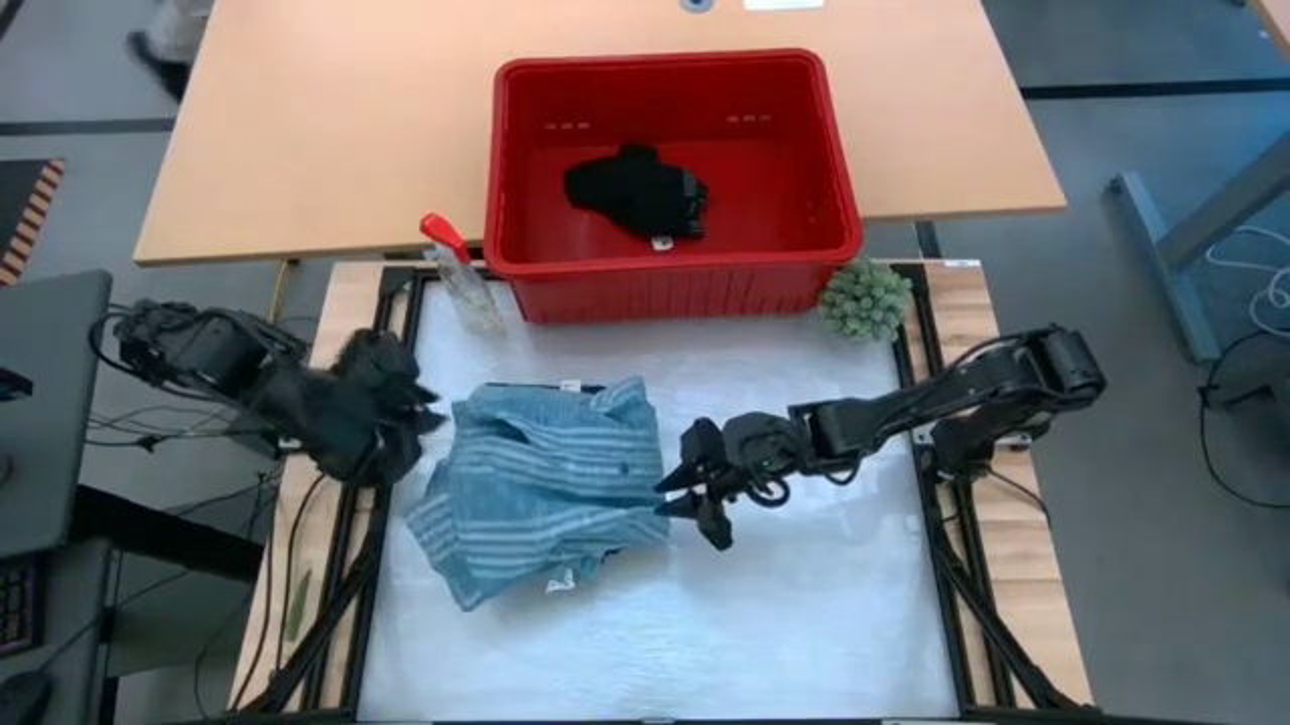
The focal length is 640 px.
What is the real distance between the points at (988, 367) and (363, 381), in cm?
64.6
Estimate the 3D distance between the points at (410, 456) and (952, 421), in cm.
71.1
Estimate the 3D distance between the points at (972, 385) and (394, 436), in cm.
60.5
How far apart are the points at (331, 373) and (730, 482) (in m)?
0.464
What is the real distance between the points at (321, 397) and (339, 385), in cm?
1.9
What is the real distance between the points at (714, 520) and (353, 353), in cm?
45.3
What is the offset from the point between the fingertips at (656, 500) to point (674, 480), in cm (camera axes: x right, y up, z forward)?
2.4, 2.6, 0.5
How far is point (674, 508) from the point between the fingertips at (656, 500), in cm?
4.9
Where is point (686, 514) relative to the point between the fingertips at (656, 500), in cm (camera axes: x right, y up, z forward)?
3.8, -1.0, -3.7
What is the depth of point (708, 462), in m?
0.739
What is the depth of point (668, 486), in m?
0.863
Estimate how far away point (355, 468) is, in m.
0.909
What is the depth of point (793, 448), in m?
0.729
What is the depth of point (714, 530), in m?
0.736
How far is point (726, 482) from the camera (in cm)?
78.5
